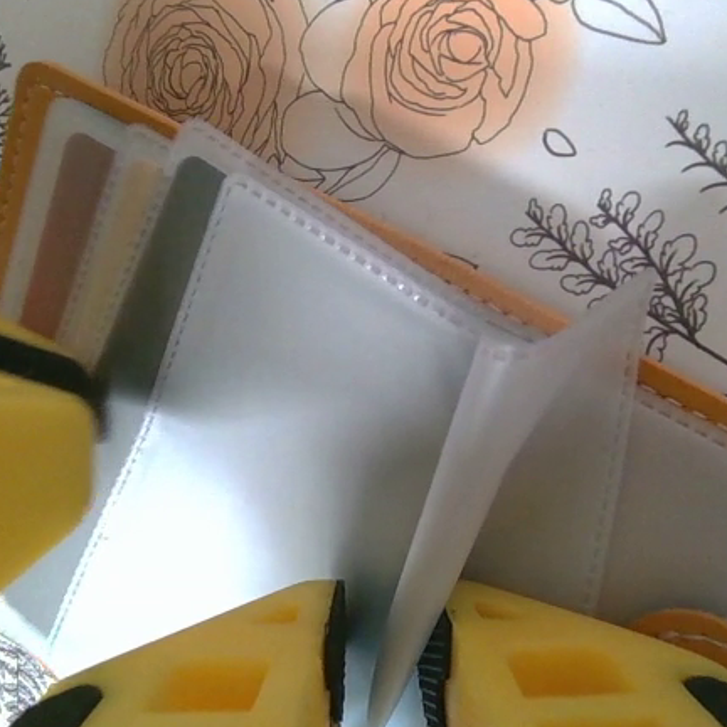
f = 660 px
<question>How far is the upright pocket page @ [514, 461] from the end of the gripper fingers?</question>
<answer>30 millimeters</answer>
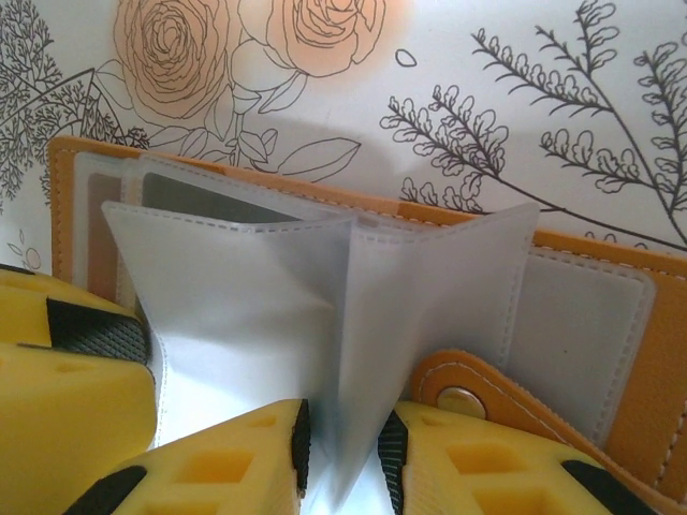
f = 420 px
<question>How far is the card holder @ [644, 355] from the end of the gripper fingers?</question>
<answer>57 millimeters</answer>
